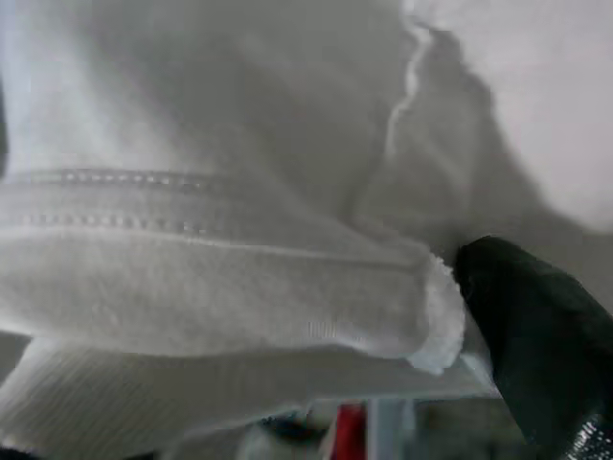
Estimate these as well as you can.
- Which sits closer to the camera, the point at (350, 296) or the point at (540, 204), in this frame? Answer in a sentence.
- That's the point at (350, 296).
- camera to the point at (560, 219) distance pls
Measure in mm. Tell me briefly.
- Depth: 93 mm.
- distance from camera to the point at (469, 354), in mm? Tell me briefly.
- Approximately 72 mm.
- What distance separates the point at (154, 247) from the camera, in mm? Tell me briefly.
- Estimated at 59 mm.
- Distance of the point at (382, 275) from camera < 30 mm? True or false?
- false
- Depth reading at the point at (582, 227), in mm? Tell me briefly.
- About 92 mm.
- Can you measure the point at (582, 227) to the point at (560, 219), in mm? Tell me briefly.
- Estimated: 5 mm.
